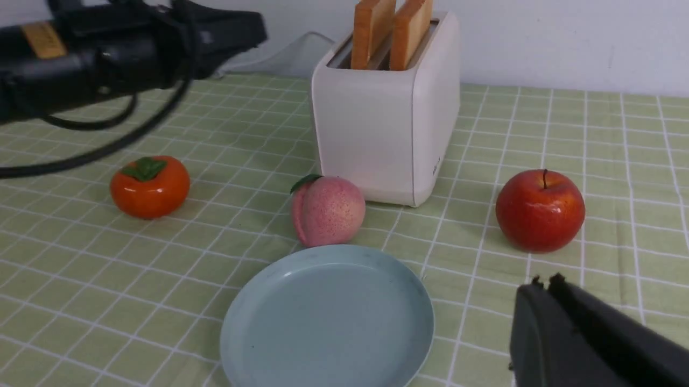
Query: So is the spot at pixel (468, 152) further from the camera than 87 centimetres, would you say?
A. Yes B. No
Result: B
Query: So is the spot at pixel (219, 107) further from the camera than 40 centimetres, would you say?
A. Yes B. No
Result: A
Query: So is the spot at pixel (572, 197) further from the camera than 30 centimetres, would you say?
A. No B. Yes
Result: B
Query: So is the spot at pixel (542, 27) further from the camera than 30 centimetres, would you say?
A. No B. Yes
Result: B
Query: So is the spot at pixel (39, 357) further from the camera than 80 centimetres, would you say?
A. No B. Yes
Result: A
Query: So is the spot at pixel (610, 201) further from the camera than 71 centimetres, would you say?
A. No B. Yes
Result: A
